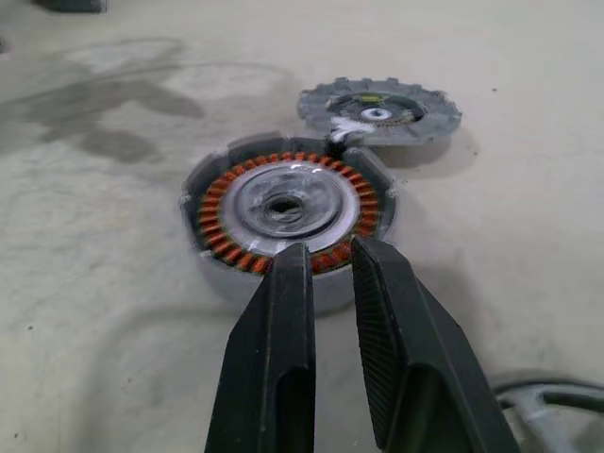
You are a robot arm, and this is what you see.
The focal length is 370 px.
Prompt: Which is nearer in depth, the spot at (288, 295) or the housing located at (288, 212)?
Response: the spot at (288, 295)

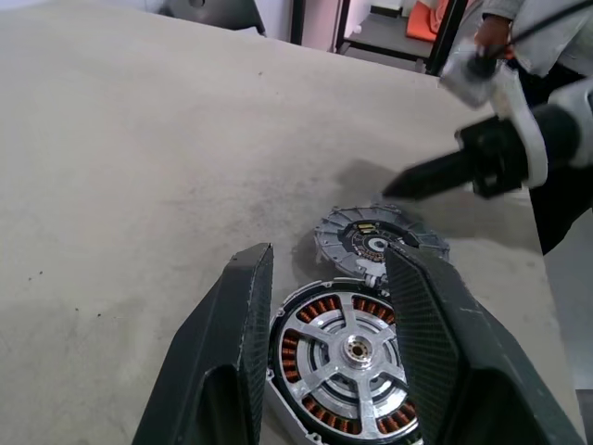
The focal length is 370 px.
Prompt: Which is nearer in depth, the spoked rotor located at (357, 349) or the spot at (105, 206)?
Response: the spoked rotor located at (357, 349)

